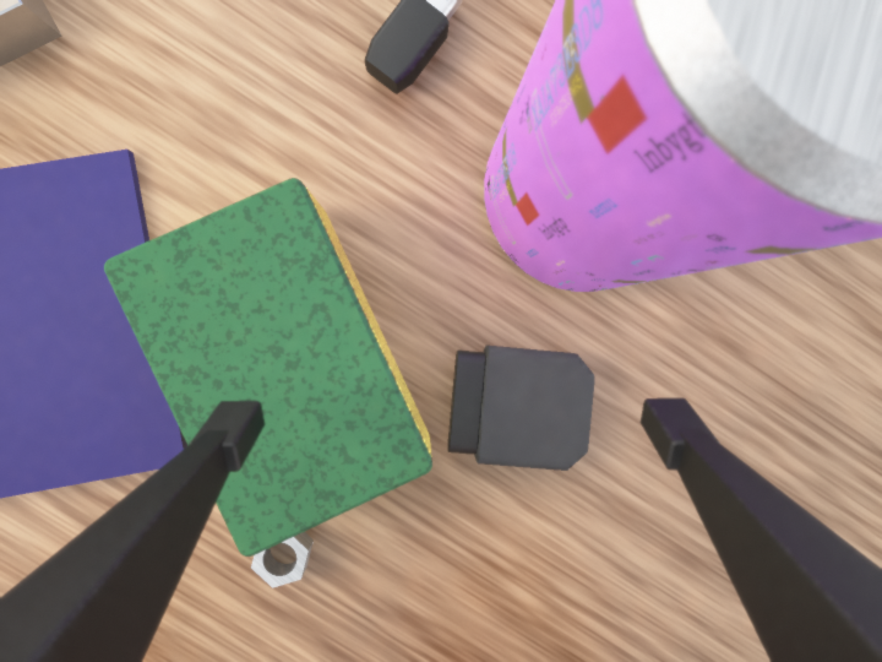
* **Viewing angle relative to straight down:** 3°
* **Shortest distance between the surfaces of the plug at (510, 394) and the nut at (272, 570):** 5.4 cm
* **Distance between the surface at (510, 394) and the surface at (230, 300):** 8.6 cm
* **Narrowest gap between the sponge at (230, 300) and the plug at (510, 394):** 0.6 cm
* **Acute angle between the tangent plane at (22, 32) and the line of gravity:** 0°
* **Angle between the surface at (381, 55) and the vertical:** 78°
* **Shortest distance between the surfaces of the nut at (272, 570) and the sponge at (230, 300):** 0.5 cm
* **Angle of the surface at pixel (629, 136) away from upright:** 0°
